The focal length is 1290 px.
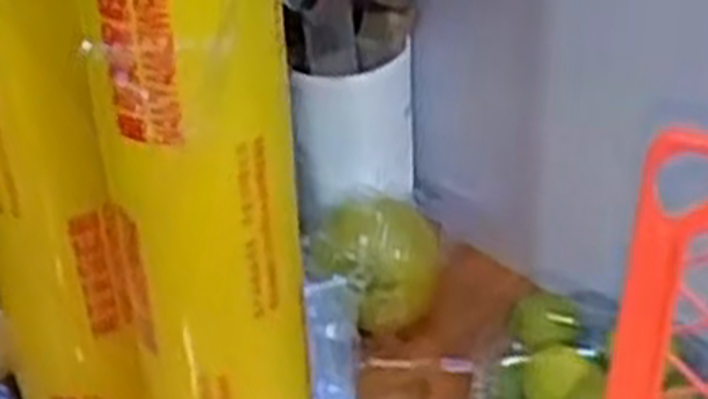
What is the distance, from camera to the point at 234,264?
1.987ft

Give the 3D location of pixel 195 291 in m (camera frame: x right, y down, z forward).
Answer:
(-0.075, 0.044, 0.613)

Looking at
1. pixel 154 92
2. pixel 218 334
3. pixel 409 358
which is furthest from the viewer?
pixel 409 358

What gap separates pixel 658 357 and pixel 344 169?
1.000 ft

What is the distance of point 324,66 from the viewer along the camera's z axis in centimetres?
81.9

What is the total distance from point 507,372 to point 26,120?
0.305m

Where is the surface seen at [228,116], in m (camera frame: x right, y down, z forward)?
(-0.054, -0.036, 0.555)

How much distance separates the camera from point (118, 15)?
52.4 cm

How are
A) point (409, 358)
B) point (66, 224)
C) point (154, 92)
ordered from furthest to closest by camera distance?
point (409, 358)
point (66, 224)
point (154, 92)

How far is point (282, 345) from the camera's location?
0.650 m

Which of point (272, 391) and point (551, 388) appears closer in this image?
point (272, 391)

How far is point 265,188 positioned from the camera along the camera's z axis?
0.591 metres

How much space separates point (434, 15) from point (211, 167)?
308 mm

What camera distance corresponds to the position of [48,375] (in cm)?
76.5

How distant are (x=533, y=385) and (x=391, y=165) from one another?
0.198 m

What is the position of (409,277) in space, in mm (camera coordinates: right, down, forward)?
(35, 48, 809)

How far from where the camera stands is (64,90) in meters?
0.634

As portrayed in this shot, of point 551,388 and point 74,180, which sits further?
point 551,388

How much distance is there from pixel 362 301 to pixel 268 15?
28.0cm

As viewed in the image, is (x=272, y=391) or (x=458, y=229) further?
(x=458, y=229)

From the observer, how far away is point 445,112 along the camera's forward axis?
0.874 m

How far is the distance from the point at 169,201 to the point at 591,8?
13.48 inches

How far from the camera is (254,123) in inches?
22.19
